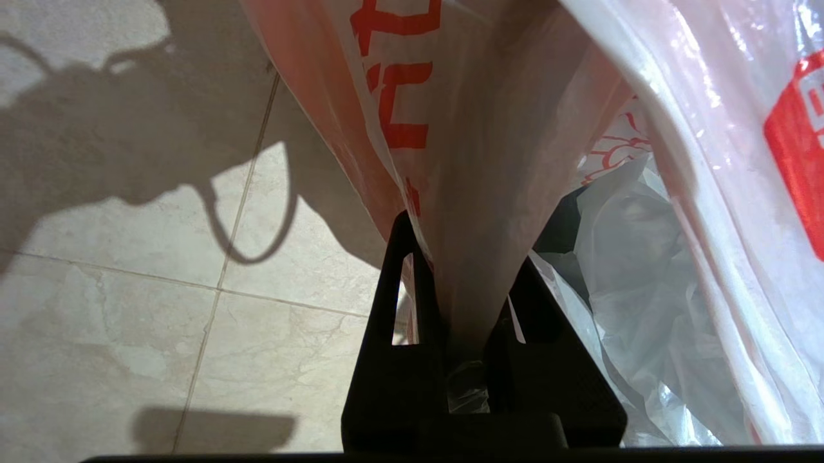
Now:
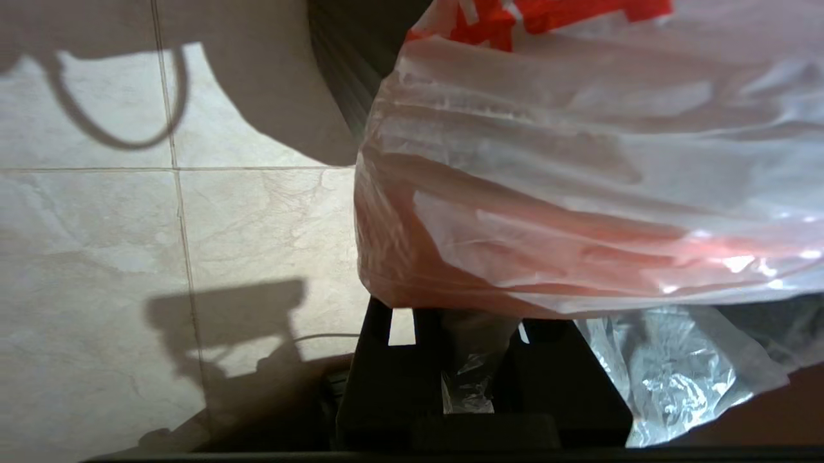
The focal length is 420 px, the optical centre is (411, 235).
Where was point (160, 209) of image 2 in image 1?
[191, 321]
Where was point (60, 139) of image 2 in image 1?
[137, 248]
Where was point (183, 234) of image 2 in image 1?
[201, 348]
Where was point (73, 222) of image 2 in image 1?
[113, 318]
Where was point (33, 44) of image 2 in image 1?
[153, 178]
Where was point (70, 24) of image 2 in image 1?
[186, 169]
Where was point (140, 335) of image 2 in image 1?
[118, 443]
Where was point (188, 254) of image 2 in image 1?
[198, 369]
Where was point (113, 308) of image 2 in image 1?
[107, 408]
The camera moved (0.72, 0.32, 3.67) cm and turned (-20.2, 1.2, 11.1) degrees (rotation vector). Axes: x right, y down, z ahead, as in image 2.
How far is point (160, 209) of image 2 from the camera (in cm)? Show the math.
Match in image 1: (191, 321)
Lens distortion: small
Without the rotation = (191, 321) rotated by (20.2, -1.2, -11.1) degrees = (192, 213)
Parallax in x = 192 - 160 = 32 px
Pixels from centre = 192 - 411 = -219 px
Depth = (focal length × move right - pixels from centre × move ahead) / parallax = (420 × 0.72 - (-219) × 3.67) / 32 = (302.4 - (-803.73)) / 32 = 1106.13 / 32 = 34.6 cm
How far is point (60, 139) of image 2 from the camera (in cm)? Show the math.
Match in image 1: (137, 248)
Lens distortion: small
Without the rotation = (137, 248) rotated by (20.2, -1.2, -11.1) degrees = (109, 153)
Parallax in x = 109 - 60 = 49 px
Pixels from centre = 109 - 411 = -302 px
Depth = (focal length × move right - pixels from centre × move ahead) / parallax = (420 × 0.72 - (-302) × 3.67) / 49 = (302.4 - (-1108.34)) / 49 = 1410.74 / 49 = 28.8 cm
